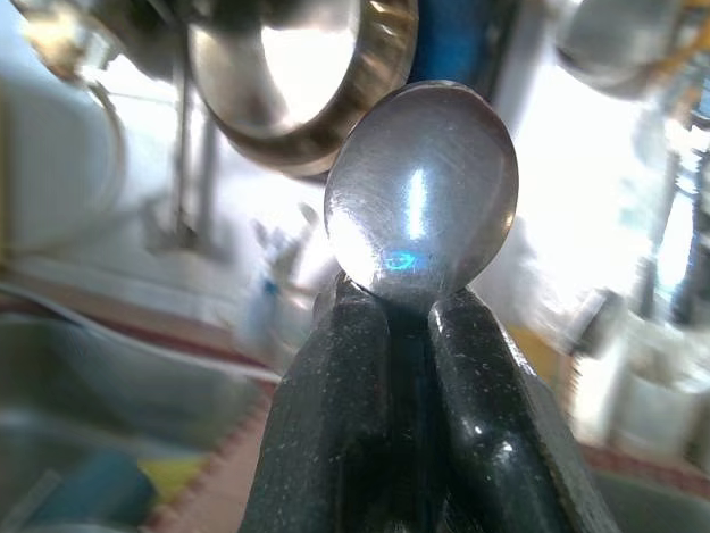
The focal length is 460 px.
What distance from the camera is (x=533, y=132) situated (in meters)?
0.479

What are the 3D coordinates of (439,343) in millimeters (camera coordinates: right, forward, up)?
(13, 70, -12)

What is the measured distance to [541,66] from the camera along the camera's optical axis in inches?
18.34

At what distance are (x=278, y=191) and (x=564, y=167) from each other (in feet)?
1.057

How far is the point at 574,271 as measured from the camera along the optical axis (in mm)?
409

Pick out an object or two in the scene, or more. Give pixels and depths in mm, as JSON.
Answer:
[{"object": "spoon", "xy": [420, 196], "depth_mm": 83}]

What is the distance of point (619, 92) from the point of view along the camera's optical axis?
45.0cm

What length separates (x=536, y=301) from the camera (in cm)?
47.5

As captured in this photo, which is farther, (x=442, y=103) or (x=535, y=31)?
(x=535, y=31)

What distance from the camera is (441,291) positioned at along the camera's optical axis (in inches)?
3.20

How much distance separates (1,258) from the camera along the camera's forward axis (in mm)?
656

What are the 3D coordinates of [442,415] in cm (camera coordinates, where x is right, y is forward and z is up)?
(1.2, 6.1, -2.0)

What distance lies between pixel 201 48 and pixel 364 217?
1.640 ft

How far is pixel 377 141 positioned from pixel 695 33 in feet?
1.527

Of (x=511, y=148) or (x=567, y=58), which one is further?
(x=567, y=58)

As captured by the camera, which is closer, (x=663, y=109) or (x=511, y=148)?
(x=511, y=148)

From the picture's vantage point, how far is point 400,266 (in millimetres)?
83
